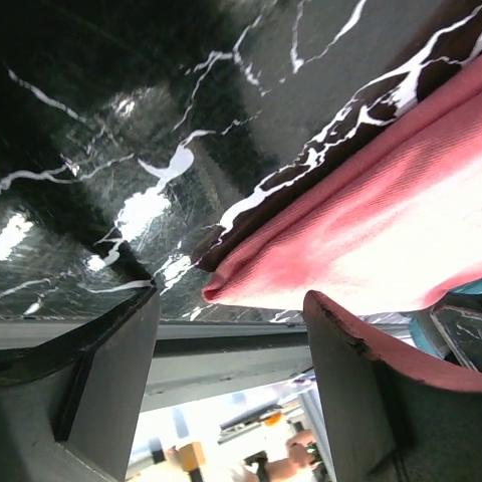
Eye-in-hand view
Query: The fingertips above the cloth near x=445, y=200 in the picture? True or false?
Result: False.
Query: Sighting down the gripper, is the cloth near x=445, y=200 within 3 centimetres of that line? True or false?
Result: False
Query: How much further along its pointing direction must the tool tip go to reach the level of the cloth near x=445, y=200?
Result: Along the gripper's pointing direction, the cloth near x=445, y=200 lies ahead of the fingertips by 2 centimetres.
